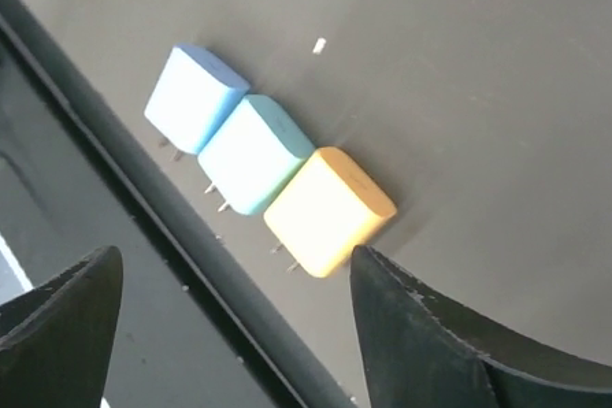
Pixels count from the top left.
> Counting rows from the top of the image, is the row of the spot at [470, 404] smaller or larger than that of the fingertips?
The row number is larger for the spot at [470, 404].
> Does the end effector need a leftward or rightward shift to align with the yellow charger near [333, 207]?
Easy: right.
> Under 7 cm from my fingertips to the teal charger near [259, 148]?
no
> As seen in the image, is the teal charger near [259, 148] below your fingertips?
No.
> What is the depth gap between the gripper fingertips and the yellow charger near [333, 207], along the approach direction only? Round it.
Approximately 6 cm.
